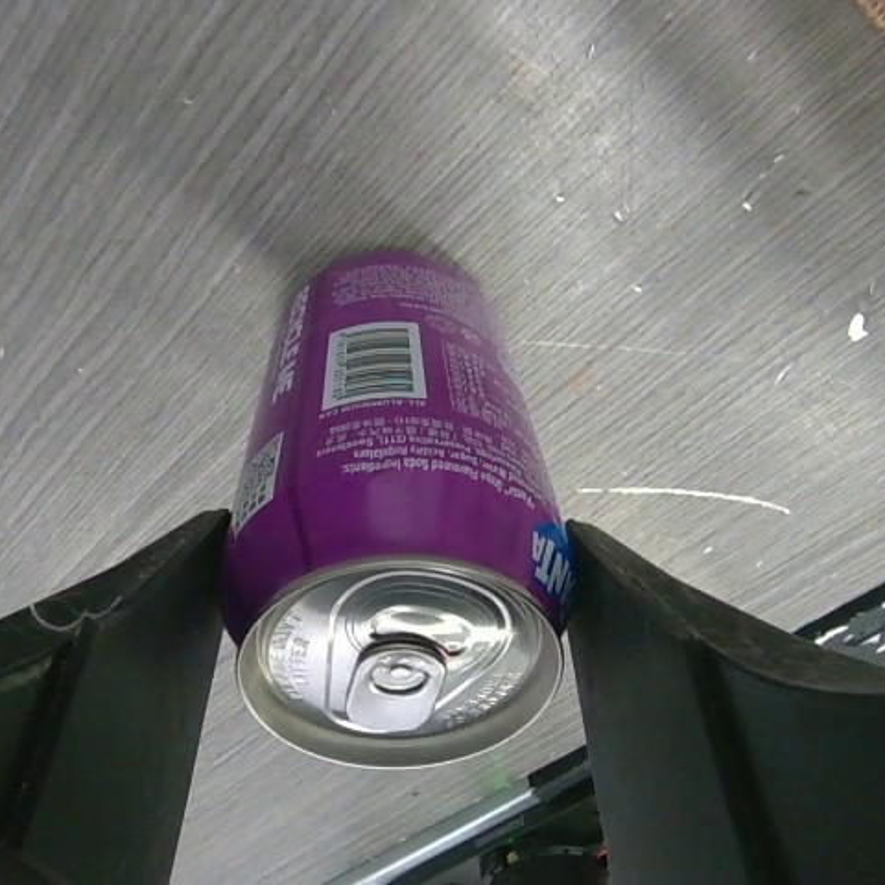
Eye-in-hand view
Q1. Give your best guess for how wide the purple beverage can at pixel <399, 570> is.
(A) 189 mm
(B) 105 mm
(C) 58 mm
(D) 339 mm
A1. C

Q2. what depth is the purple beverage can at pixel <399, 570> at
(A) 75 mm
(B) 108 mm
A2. B

